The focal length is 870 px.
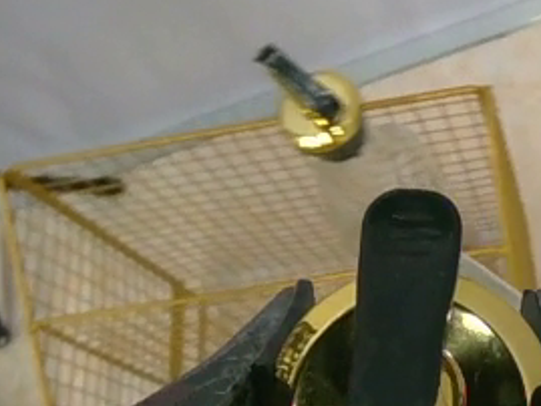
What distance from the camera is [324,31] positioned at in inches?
27.41

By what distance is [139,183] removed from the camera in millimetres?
747

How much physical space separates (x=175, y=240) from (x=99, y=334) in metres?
0.09

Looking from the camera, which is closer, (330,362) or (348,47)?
(330,362)

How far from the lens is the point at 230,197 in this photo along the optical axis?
711mm

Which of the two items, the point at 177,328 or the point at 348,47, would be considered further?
the point at 348,47

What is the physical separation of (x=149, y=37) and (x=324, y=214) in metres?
0.19

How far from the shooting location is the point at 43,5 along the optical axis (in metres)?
0.63

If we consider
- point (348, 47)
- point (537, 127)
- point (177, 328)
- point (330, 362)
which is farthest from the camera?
point (348, 47)

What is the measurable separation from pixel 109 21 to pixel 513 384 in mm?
590

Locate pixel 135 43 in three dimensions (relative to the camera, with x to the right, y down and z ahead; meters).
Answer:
(-0.097, -0.120, 0.679)

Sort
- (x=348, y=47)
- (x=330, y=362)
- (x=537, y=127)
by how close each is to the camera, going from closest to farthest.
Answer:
(x=330, y=362), (x=537, y=127), (x=348, y=47)

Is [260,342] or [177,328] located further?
[177,328]

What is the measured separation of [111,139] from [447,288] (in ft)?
2.30

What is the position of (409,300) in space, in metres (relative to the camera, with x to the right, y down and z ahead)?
(0.016, 0.011, 0.097)

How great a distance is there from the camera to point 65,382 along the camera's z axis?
69.9 centimetres

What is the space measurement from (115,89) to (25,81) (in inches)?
2.60

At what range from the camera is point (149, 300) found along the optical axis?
701 millimetres

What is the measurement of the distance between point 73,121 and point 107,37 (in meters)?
0.11

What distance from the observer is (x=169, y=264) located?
707 mm

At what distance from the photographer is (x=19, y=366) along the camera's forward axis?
0.72m

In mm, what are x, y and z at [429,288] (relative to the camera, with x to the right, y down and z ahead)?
(18, 10, 97)

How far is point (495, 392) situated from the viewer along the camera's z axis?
10.4 cm
